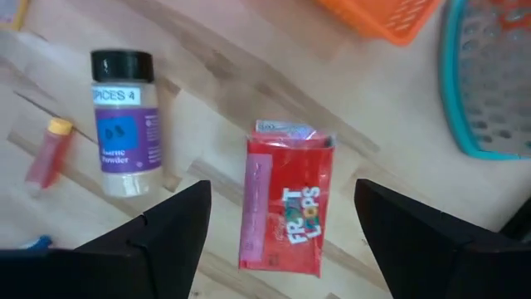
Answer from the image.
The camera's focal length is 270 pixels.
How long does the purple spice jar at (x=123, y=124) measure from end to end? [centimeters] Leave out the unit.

11.0

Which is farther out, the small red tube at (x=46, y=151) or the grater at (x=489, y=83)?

small red tube

